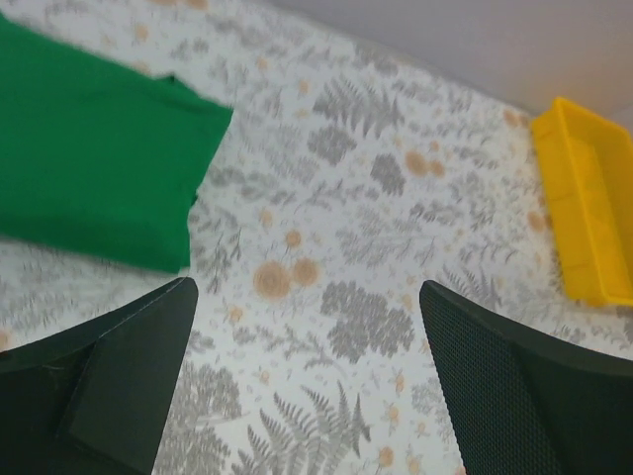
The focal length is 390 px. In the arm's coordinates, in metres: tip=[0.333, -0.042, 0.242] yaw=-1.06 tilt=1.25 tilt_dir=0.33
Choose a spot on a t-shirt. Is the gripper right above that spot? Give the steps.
T-shirt: pixel (88, 178)
Where the gripper would land: (182, 336)
Error right in the image ≈ -0.095 m
Error up in the image ≈ 0.122 m
Image right, in the arm's axes = (cos(yaw), sin(yaw)) = (cos(-1.06), sin(-1.06)) = (0.489, -0.872)
Image up, in the arm's axes = (-sin(yaw), cos(yaw)) = (0.872, 0.489)
Move = error right × image right + error up × image up = -0.095 × (0.489, -0.872) + 0.122 × (0.872, 0.489) = (0.060, 0.142) m
Target = tip + move = (0.333, -0.042) + (0.060, 0.142) = (0.393, 0.100) m
Distance to move = √(0.060² + 0.142²) = 0.154 m
Lined up (within 0.02 m)? 0.154 ≥ 0.02, so no
